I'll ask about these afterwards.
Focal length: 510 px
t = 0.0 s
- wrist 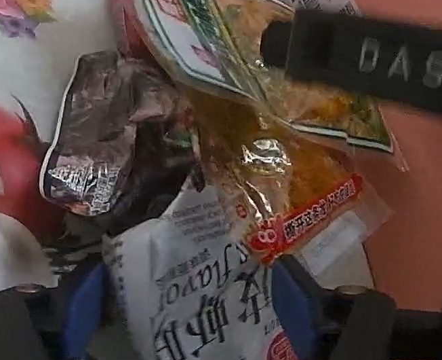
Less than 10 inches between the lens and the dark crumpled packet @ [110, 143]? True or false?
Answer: true
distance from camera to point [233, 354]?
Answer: 6.6 inches
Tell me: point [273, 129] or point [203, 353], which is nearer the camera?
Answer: point [203, 353]
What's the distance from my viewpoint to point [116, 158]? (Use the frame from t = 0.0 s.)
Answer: 6.5 inches
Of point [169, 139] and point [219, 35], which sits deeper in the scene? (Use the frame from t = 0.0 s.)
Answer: point [219, 35]
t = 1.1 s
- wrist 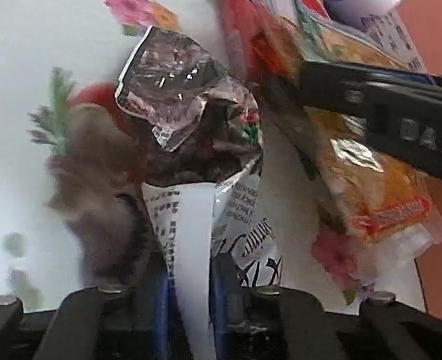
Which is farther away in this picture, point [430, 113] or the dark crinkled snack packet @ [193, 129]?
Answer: the dark crinkled snack packet @ [193, 129]
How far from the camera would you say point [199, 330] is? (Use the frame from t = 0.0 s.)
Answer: 6.1 inches
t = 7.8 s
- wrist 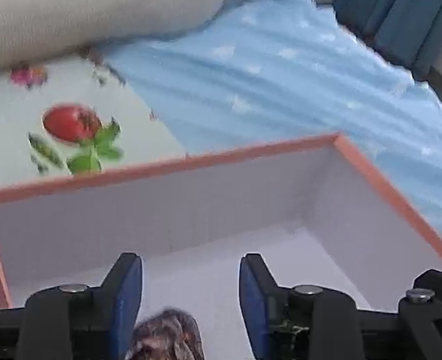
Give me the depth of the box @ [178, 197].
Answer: 16.7 inches
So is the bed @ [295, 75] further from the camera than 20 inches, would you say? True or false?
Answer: true
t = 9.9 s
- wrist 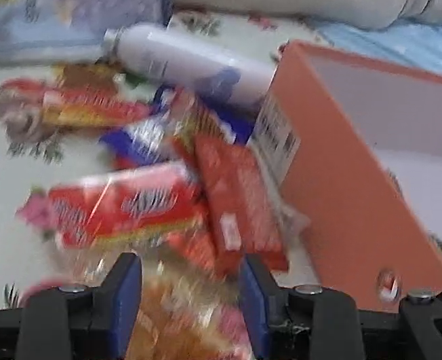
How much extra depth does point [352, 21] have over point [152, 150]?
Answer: 18.7 inches
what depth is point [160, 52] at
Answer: 21.1 inches
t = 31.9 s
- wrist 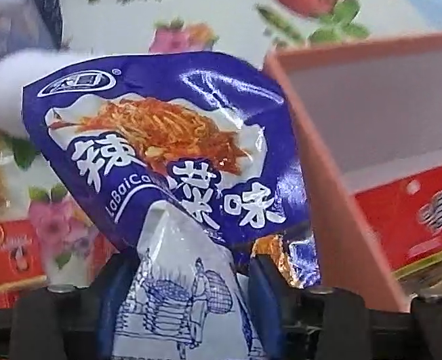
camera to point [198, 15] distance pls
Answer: 16.5 inches
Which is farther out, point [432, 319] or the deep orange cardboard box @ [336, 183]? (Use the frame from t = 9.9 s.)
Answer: the deep orange cardboard box @ [336, 183]
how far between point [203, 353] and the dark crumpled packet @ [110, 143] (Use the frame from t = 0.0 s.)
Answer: 3.0 inches
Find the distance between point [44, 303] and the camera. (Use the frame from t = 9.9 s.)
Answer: 3.7 inches
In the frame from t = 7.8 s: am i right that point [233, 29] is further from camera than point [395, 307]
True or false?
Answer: true
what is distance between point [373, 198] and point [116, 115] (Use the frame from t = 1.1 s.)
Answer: 4.5 inches
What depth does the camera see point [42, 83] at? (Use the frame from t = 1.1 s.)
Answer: 7.3 inches
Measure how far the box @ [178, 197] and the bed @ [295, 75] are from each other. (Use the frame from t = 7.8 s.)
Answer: 17.4 inches
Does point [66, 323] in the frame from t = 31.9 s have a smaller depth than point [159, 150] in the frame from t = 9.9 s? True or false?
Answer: true
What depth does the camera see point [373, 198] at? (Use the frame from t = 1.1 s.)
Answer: 8.4 inches
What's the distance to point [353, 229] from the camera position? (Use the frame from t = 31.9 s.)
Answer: 7.1 inches
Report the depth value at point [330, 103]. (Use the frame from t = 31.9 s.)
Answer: 10.7 inches
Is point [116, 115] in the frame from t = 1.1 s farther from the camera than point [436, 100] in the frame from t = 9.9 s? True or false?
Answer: false
